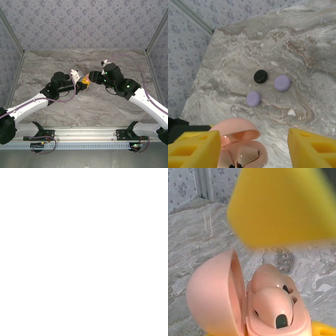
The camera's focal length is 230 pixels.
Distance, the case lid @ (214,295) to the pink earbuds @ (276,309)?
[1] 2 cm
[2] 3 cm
[1]
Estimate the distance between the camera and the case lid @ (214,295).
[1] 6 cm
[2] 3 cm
[1]
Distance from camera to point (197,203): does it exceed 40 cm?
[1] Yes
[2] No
[1]
